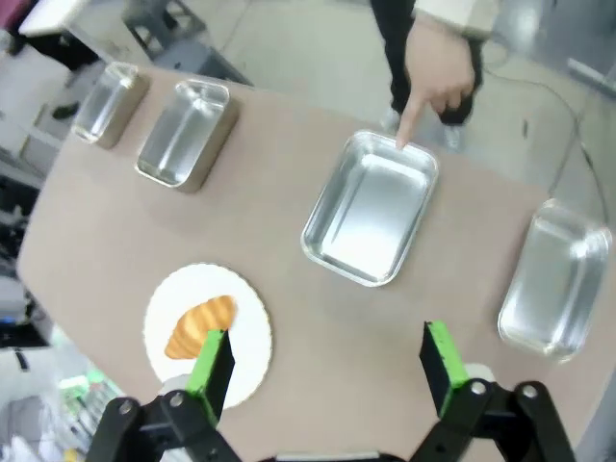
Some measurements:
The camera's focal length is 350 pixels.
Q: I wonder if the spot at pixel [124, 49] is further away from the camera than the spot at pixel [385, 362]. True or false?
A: true
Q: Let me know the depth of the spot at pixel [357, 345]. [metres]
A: 0.446 m
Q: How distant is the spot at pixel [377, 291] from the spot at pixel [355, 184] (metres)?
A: 0.153 m
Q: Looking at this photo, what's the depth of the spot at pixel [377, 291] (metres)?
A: 0.453 m
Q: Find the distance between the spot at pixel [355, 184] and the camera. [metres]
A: 0.486 m
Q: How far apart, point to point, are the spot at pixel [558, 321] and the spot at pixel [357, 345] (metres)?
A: 0.286 m
